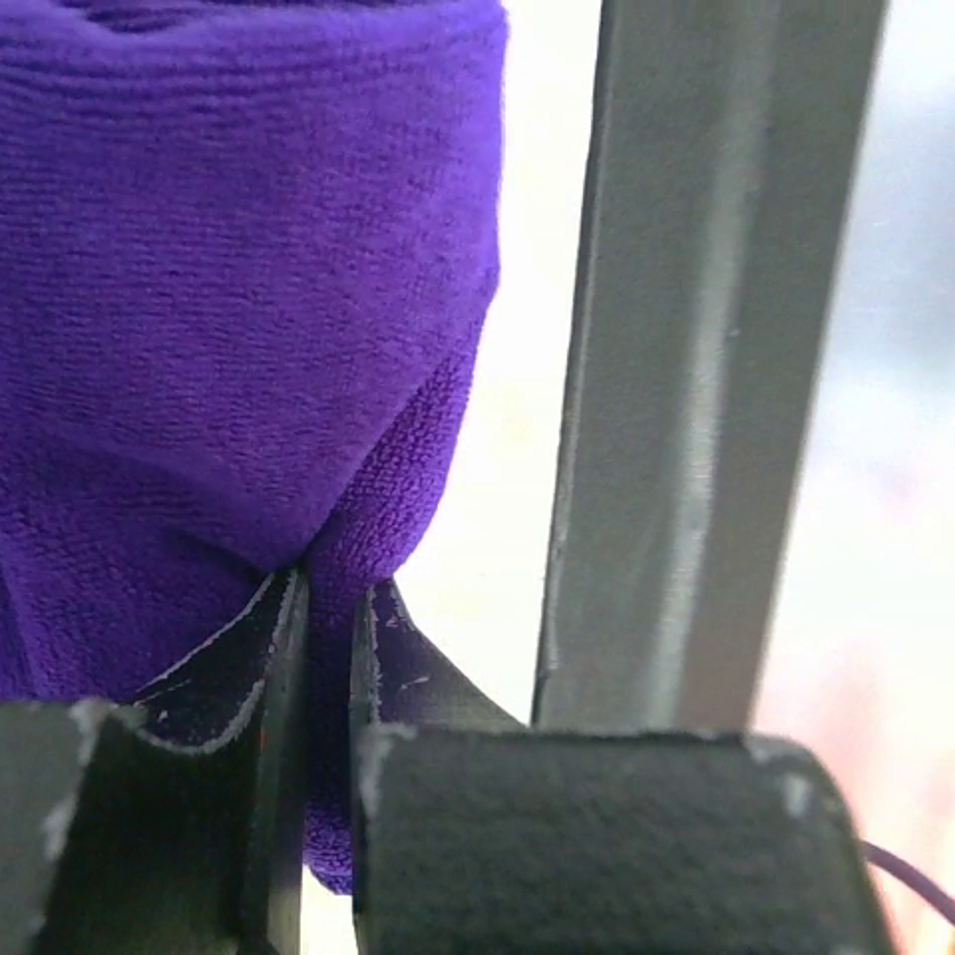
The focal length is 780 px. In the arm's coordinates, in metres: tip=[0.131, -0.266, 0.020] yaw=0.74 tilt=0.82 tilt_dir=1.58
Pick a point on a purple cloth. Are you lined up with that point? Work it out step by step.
Purple cloth: at (138, 299)
Going straight down, the gripper lands at: (297, 548)
Offset right in the image ≈ -0.043 m
Offset up in the image ≈ 0.054 m
Image right, in the arm's axes = (cos(yaw), sin(yaw)) = (cos(0.74), sin(0.74)) = (0.738, 0.674)
Image up, in the arm's axes = (-sin(yaw), cos(yaw)) = (-0.674, 0.738)
Move = offset right * image right + offset up * image up = -0.043 * (0.738, 0.674) + 0.054 * (-0.674, 0.738) = (-0.068, 0.011) m
Target = tip + move = (0.131, -0.266) + (-0.068, 0.011) = (0.063, -0.255) m
Distance to move = sqrt((-0.068)^2 + 0.011^2) = 0.069 m
Lined up (within 0.02 m)? 0.069 >= 0.02, so no
